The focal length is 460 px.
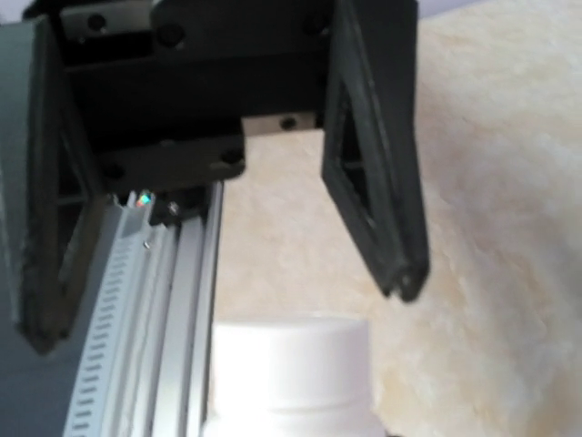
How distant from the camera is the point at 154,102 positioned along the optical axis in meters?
0.135

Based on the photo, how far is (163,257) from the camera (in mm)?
443

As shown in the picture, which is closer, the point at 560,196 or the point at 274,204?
the point at 560,196

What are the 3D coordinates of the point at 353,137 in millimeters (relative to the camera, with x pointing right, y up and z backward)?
(19, 24, -133)

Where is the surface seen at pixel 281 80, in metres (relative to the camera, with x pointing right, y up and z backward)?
(-0.002, 0.043, -0.140)

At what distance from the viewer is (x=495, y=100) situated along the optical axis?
42.8cm

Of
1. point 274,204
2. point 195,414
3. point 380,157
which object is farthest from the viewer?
point 274,204

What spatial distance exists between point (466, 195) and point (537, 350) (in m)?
0.144

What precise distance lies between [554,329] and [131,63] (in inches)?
10.63

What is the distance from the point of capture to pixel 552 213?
1.028 ft

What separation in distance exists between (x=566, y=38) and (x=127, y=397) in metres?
0.573

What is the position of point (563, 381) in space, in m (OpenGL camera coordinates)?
(0.158, -0.093, -0.233)

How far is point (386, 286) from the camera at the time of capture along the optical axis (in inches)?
4.02

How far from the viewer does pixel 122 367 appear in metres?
0.362

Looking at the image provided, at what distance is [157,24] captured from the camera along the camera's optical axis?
0.112m

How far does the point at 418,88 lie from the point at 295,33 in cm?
40.7

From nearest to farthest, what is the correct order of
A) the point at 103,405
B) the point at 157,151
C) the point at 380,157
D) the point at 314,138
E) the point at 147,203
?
the point at 380,157
the point at 157,151
the point at 103,405
the point at 314,138
the point at 147,203

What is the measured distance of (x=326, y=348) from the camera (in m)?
0.072

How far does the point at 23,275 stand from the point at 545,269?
0.305 m

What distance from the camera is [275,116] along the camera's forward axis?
15.1 cm

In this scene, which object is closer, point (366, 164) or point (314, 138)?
point (366, 164)

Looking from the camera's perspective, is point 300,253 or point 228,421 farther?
point 300,253

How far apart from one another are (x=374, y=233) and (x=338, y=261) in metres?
0.253
